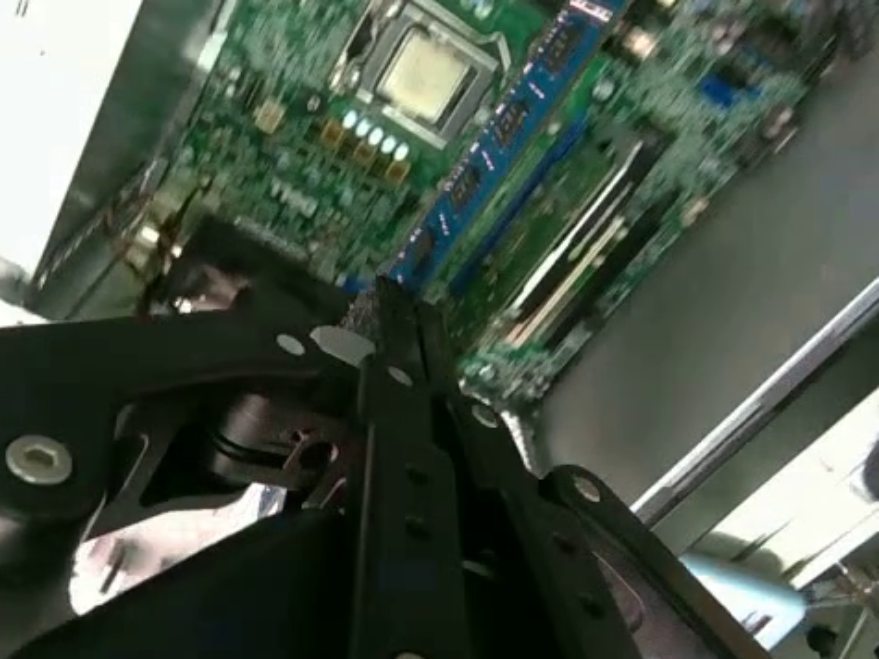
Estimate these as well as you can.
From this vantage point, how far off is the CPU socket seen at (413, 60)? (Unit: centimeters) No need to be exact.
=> 34 centimeters
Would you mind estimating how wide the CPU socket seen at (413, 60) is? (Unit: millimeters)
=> 66 millimeters
